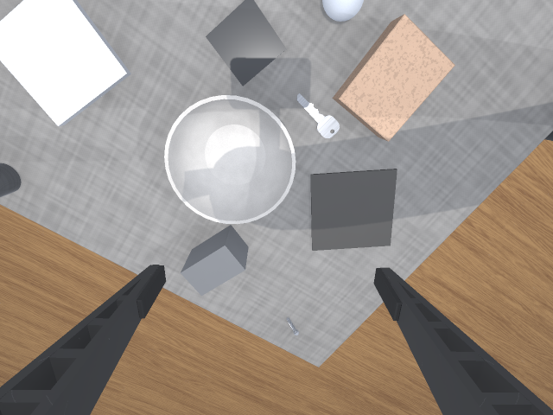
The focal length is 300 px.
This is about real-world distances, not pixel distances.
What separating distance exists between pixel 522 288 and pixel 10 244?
247.2 centimetres

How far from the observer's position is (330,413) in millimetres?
1827

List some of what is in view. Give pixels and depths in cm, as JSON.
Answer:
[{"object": "bolt", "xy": [293, 328], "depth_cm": 36.4}, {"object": "key", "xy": [321, 120], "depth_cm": 27.8}, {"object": "box", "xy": [393, 78], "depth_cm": 24.2}, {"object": "block", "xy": [216, 260], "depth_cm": 28.0}, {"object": "bowl", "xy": [230, 159], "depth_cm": 28.8}, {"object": "tile", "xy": [352, 208], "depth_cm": 31.0}]

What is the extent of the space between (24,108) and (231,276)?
242 millimetres

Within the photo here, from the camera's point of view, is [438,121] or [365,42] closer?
[365,42]

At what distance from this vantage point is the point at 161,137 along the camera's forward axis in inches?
11.13

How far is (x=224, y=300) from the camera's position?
352 mm

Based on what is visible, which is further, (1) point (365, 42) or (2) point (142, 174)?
(2) point (142, 174)

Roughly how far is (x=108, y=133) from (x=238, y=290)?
0.211 m

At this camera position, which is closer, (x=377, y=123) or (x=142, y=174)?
(x=377, y=123)

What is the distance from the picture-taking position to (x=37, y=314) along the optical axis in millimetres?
1509

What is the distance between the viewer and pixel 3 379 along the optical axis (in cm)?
166.7

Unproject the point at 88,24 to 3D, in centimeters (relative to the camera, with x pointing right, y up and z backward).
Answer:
(-15.1, 14.7, -24.1)

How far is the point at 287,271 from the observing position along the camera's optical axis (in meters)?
0.340

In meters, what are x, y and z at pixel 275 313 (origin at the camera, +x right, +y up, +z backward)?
(-0.002, -0.128, -0.361)

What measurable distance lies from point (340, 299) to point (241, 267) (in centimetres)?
14.1

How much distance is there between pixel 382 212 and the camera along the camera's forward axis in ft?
1.026

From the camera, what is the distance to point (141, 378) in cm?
168.5
